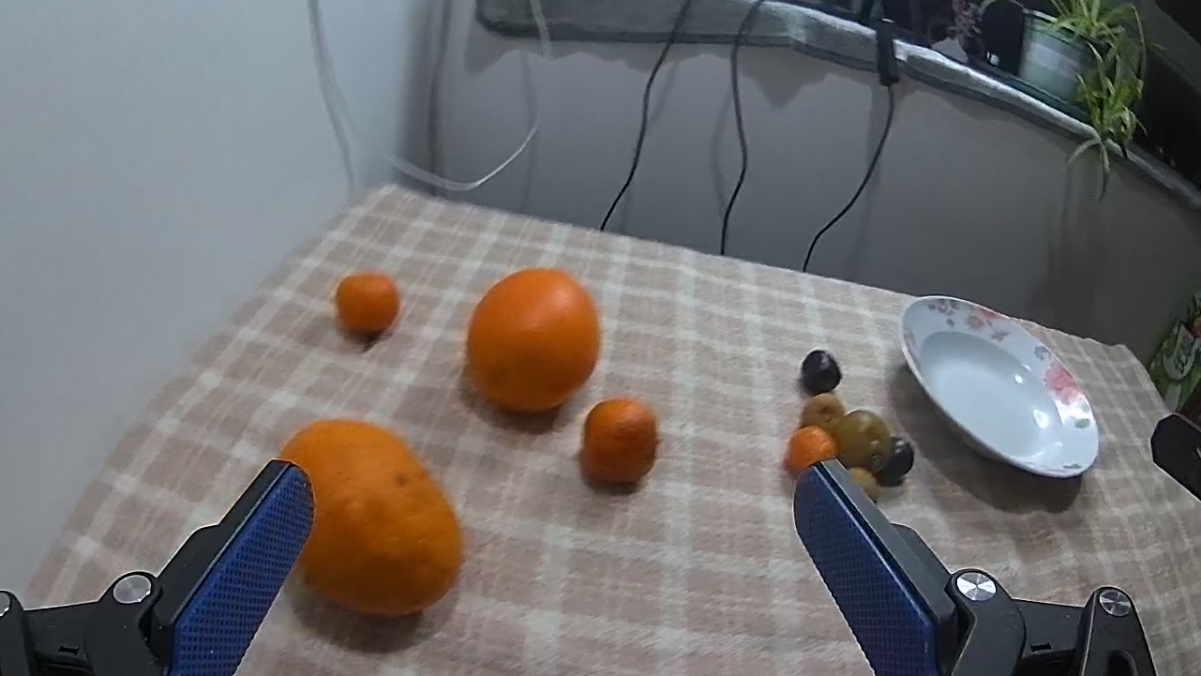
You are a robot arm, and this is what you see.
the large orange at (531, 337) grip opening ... 6.3cm
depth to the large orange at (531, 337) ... 25.8cm
